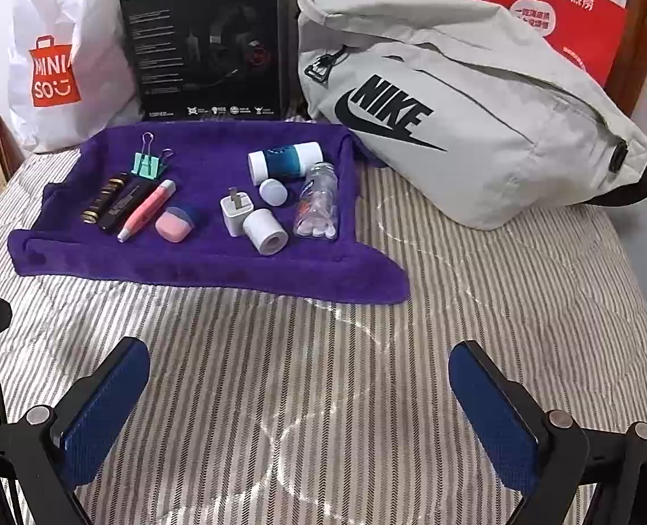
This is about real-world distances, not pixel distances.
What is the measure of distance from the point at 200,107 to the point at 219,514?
18.73 inches

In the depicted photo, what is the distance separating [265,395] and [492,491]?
0.186 metres

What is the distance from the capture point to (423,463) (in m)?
0.211

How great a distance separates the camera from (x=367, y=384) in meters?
0.249

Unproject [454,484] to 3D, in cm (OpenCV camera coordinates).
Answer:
(9.4, 15.7, 20.0)

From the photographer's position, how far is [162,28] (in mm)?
339

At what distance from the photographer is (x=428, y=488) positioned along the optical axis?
7.87 inches

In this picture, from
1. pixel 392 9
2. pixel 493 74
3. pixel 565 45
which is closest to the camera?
pixel 493 74

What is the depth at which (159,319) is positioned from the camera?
272 mm

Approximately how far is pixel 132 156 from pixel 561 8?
0.591 metres

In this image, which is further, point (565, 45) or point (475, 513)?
point (565, 45)

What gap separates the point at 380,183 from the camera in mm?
384

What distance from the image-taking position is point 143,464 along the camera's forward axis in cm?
19.8

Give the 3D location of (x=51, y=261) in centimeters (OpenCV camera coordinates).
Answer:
(-27.0, 0.4, 27.5)

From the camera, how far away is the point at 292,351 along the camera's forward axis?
264 mm

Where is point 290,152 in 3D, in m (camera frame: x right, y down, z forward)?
(-0.033, -0.114, 0.351)

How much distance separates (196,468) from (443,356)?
0.664 feet

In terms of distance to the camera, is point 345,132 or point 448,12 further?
point 345,132

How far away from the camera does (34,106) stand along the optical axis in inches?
13.20

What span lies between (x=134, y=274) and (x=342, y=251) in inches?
7.14

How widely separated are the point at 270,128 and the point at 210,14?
0.168 m

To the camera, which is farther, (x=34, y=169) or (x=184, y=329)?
(x=34, y=169)

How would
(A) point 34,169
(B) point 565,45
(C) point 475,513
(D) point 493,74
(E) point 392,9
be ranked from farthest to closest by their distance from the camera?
(A) point 34,169
(B) point 565,45
(E) point 392,9
(D) point 493,74
(C) point 475,513
